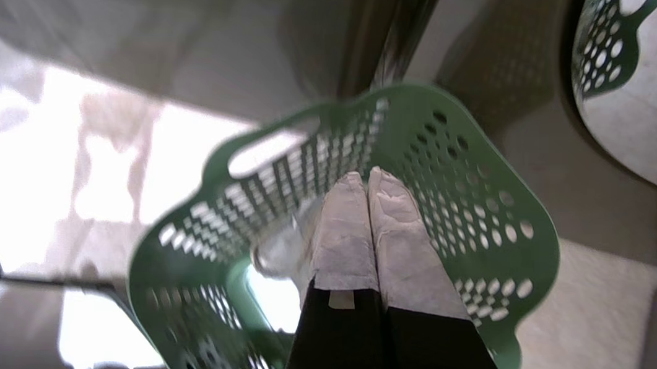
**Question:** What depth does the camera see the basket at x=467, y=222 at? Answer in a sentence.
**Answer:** The camera is 513 mm from the basket at x=467, y=222.

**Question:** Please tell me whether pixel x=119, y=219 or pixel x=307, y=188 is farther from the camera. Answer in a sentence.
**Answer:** It would be pixel x=119, y=219.

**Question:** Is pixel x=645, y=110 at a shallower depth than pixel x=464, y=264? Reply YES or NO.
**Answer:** YES

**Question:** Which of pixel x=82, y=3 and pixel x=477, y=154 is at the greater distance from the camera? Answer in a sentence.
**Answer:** That would be pixel x=82, y=3.

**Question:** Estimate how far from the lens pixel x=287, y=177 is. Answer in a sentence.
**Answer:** That's 484 mm.

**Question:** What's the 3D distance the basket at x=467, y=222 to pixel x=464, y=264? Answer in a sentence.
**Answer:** I'd say 64 mm.

